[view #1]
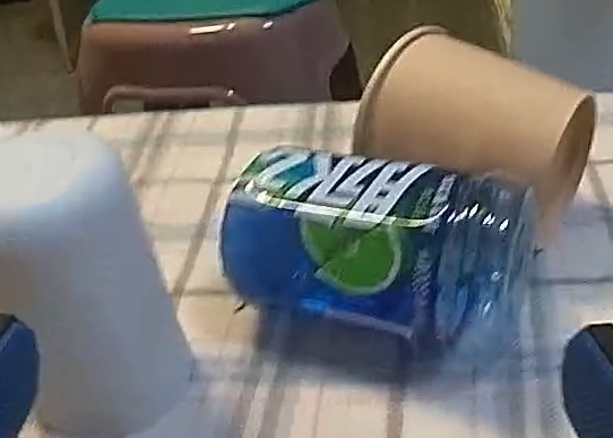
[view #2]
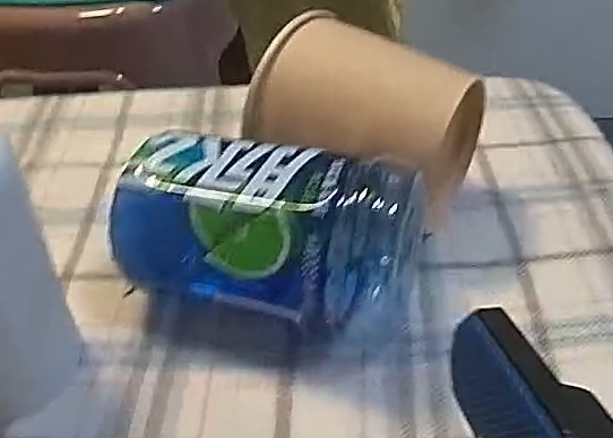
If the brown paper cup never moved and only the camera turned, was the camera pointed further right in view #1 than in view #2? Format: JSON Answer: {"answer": "no"}
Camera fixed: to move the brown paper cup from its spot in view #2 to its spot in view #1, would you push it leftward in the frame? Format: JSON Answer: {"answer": "no"}
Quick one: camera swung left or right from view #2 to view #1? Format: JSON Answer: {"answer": "left"}
